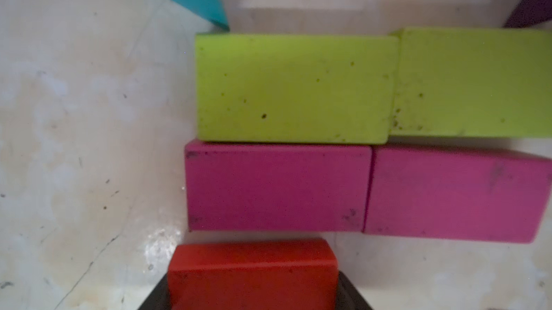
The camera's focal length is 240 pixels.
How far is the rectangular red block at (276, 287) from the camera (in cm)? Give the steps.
Physical size ≈ 6.1 cm
Edge pixels: (169, 292), (336, 285)
Size in the image = √((336 − 169)² + (292 − 285)²) = 167 px
Depth = focal length × physical size / size in the image = 240 × 6.1 / 167 = 8.8 cm
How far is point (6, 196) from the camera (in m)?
0.095
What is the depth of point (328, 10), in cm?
8.0
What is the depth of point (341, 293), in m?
0.086
